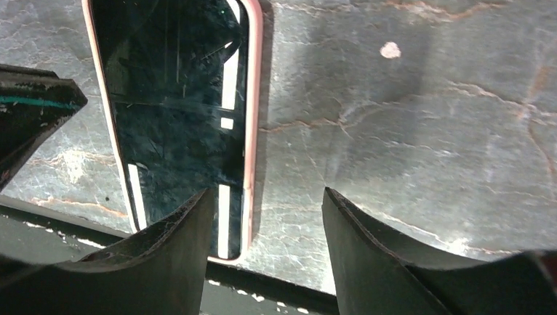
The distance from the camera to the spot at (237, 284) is 21.9 cm.
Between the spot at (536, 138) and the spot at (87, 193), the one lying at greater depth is the spot at (87, 193).
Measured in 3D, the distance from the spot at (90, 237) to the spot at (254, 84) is 18.6 cm.
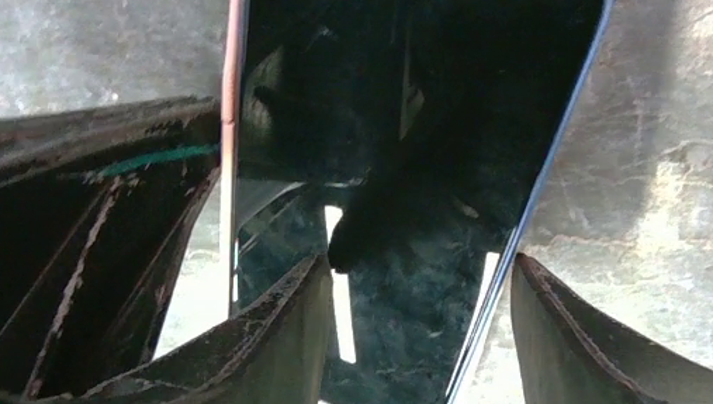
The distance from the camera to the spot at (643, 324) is 15.3 cm.
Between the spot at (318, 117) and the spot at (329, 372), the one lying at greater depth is the spot at (329, 372).
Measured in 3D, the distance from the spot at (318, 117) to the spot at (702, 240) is 9.6 cm.
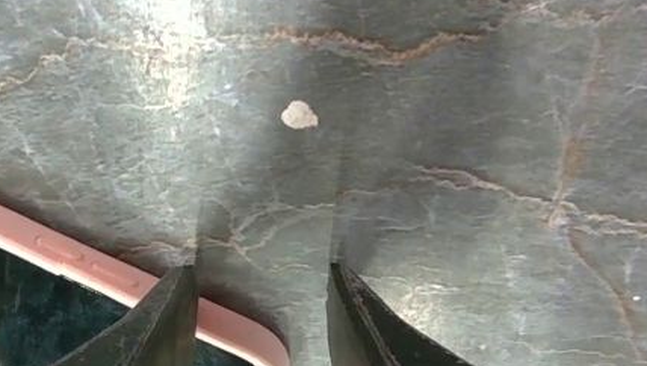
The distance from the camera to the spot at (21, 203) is 15.2 cm.
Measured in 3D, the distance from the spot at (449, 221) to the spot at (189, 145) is 5.8 cm.
